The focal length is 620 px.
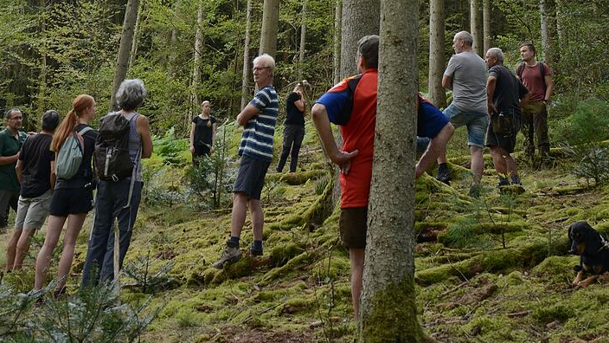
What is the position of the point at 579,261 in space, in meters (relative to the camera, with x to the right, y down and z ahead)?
(2.16, 0.71, 4.88)

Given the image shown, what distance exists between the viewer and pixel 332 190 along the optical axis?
704cm

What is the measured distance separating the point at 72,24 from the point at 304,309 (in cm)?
2724

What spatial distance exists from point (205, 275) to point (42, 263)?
5.66ft

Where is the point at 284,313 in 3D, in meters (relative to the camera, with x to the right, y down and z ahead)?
(-0.17, 1.19, 5.24)

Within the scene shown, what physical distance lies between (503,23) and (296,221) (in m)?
24.9

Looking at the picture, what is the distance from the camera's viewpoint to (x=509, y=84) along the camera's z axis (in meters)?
8.32

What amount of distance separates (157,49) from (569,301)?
27.1 m

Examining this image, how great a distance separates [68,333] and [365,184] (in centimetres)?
192

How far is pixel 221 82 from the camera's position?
23.6 meters

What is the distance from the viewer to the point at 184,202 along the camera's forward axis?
424 inches

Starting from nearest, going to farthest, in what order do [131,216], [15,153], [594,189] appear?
[131,216]
[594,189]
[15,153]

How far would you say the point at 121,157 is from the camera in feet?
20.0

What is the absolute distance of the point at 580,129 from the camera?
7.60m

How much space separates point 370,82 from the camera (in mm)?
4014

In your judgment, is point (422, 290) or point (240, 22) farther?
point (240, 22)

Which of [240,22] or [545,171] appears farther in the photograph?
[240,22]

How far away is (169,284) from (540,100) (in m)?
6.23

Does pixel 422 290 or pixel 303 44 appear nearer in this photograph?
pixel 422 290

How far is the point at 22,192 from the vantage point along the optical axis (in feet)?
25.5

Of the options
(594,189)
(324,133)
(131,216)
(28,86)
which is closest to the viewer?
(324,133)

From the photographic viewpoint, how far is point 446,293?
4908mm

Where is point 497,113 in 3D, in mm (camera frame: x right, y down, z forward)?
(2584, -780, 8283)
